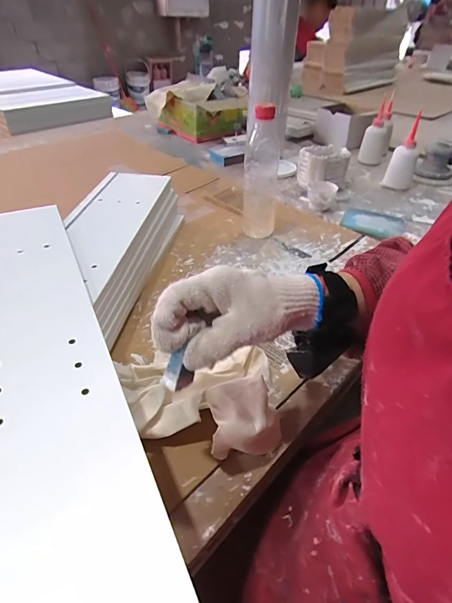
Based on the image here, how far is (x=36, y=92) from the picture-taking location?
181.2 centimetres

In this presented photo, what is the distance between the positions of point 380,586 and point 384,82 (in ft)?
7.678

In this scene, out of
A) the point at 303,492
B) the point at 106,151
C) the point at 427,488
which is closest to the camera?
the point at 427,488

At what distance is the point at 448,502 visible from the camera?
0.406ft

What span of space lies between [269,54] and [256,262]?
0.635 meters

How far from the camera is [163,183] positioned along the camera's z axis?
2.277 ft

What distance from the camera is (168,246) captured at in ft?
2.158

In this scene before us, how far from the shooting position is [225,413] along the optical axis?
1.117 feet

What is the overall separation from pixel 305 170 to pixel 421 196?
0.286 m

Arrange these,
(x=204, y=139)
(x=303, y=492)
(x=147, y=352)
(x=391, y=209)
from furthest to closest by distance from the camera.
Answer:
(x=204, y=139) > (x=391, y=209) > (x=147, y=352) > (x=303, y=492)

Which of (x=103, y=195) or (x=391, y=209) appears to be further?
(x=391, y=209)

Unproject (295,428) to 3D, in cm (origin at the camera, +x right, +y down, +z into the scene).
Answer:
(7.5, 13.7, 39.7)

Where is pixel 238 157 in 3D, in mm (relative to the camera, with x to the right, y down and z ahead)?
(35, -396, 1011)

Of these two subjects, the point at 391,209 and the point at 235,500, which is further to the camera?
the point at 391,209

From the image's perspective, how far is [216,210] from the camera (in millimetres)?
789

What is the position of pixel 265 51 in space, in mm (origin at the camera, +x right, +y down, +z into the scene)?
(101, -640, 940)

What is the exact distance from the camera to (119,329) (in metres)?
0.480

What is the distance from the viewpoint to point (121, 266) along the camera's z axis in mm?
481

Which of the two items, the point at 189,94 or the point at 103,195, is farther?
the point at 189,94

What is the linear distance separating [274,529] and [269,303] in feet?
0.883

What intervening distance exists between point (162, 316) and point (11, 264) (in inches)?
11.17

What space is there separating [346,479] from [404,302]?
19.7 cm

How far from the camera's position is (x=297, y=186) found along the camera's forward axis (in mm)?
926
